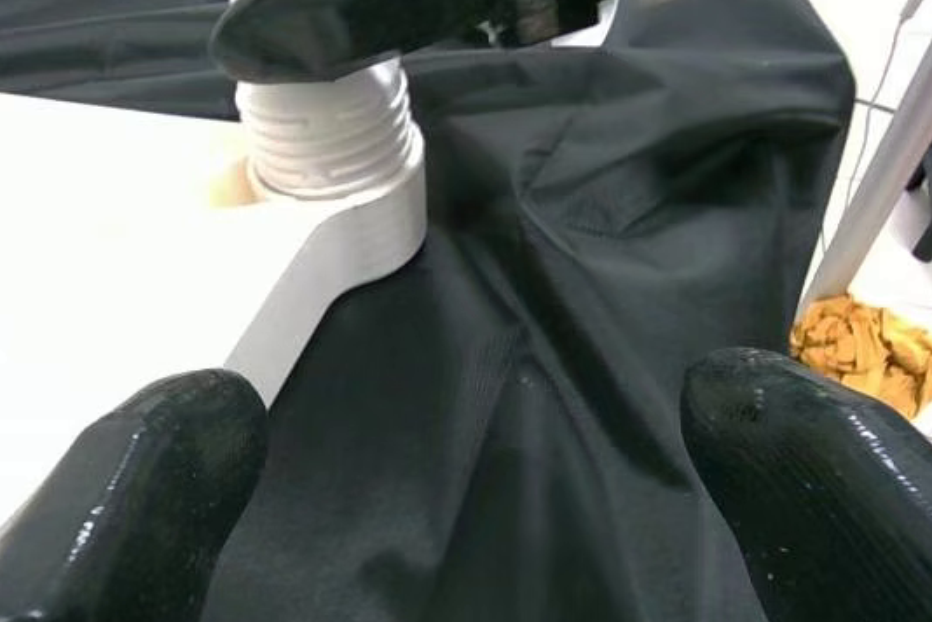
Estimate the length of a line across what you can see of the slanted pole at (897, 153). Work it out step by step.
Physical span ~ 4.4 cm
Edges: (880, 145), (919, 165)
Span in the image = sqrt((919 - 880)**2 + (165 - 145)**2) = 44 px
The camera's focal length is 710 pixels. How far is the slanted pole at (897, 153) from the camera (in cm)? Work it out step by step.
Depth = focal length * physical span / span in the image = 710 * 4.4 / 44 = 71.0 cm
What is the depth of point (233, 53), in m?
0.174
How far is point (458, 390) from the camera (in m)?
0.180
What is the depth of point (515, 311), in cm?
19.7
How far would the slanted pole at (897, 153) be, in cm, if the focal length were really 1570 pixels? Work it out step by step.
Depth = focal length * physical span / span in the image = 1570 * 4.4 / 44 = 157.0 cm
